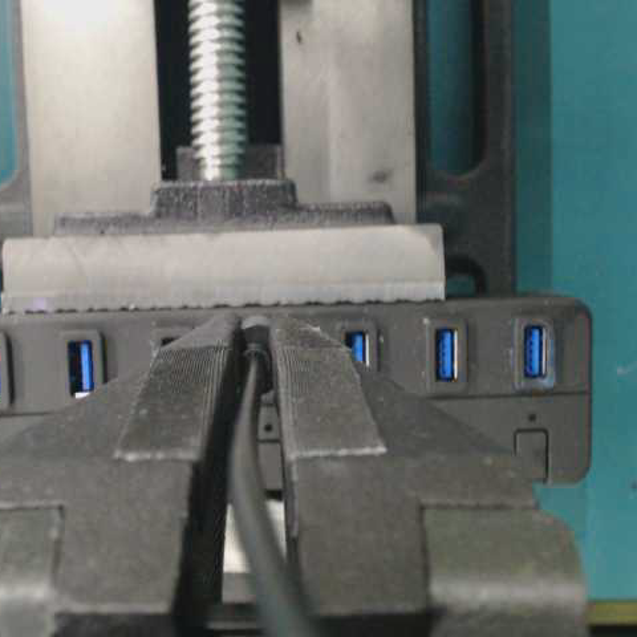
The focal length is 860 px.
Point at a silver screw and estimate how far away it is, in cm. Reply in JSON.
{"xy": [223, 82], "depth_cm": 19.4}
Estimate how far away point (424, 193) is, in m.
0.226
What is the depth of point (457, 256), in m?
0.227
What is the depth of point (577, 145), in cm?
24.8
